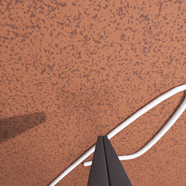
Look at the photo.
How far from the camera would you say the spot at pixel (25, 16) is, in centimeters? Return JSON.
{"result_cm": 12.1}
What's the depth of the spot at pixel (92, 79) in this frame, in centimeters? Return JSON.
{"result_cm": 15.7}
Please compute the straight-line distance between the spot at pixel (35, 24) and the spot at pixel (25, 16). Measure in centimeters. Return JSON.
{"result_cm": 1.0}
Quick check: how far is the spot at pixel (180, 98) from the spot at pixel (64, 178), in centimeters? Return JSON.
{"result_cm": 25.8}
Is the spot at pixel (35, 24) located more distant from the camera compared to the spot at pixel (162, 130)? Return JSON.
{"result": false}
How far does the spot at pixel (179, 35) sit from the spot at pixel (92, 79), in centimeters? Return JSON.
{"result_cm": 10.4}
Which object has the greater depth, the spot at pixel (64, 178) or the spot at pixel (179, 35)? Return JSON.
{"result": "spot at pixel (64, 178)"}
